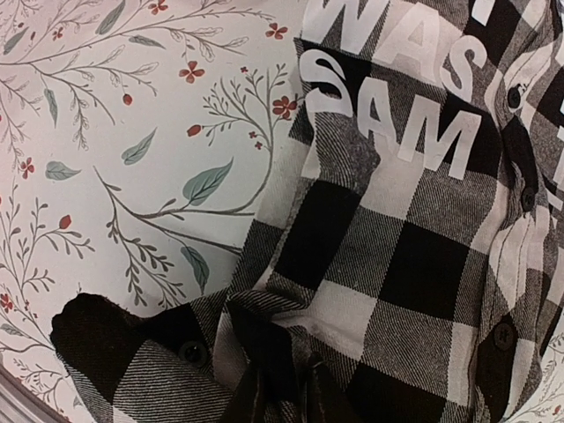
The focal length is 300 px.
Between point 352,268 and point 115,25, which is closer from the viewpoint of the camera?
point 352,268

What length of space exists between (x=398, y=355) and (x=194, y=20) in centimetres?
21.2

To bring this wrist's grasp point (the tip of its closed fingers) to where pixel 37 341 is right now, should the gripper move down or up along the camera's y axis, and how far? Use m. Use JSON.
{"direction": "down", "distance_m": 0.042}

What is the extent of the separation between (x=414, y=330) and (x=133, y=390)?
11.6cm

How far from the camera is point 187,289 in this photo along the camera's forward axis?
151 millimetres

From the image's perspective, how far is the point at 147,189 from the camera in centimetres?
15.2

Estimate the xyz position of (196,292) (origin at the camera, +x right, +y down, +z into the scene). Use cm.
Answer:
(-4.6, 4.4, 15.1)

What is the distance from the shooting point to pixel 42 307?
0.494ft

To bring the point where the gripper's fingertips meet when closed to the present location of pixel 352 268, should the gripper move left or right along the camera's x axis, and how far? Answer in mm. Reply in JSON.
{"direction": "right", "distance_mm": 29}

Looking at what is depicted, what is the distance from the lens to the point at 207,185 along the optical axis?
15.3 cm

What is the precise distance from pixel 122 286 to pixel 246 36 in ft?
0.528

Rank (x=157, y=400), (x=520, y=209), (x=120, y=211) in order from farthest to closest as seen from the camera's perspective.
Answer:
(x=120, y=211), (x=520, y=209), (x=157, y=400)

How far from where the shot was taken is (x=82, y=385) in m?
0.085

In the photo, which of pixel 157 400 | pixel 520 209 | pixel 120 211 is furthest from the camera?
pixel 120 211

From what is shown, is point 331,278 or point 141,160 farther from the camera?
point 141,160

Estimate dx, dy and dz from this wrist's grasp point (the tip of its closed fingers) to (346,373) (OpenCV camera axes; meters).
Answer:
(0.025, 0.015, 0.016)

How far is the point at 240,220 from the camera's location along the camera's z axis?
152 millimetres

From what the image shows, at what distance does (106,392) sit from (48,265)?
4.50 inches

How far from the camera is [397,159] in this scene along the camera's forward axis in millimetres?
136

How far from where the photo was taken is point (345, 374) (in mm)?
109

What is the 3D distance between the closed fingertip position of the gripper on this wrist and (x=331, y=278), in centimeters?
4.4

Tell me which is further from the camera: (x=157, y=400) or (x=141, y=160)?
(x=141, y=160)

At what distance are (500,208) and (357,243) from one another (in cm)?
8.0

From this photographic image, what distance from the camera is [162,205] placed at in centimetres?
15.2

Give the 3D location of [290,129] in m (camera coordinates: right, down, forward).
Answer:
(0.004, -0.042, 0.153)

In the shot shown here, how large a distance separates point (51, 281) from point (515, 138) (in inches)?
11.44

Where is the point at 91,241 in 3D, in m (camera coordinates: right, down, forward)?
(-0.113, 0.019, 0.152)
